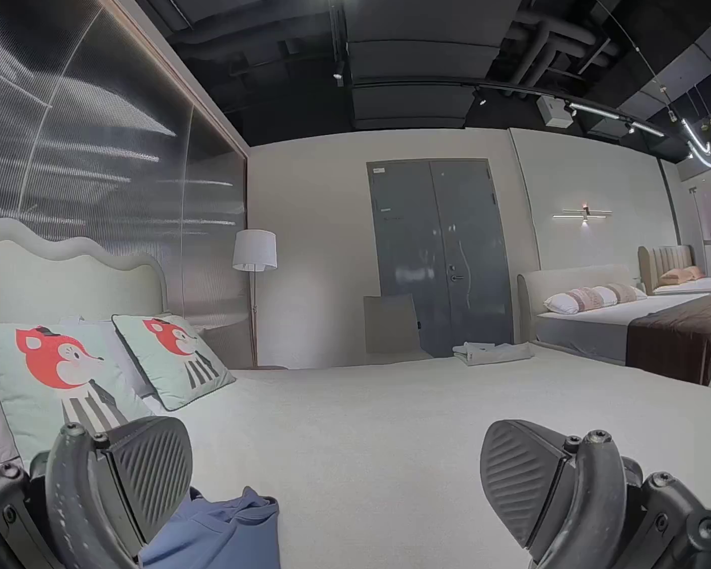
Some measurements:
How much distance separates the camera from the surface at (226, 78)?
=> approximately 2.79 metres
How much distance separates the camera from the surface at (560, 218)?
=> approximately 2.91 metres
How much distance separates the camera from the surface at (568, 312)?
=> approximately 2.23 metres
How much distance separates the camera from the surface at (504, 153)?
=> approximately 3.01 metres
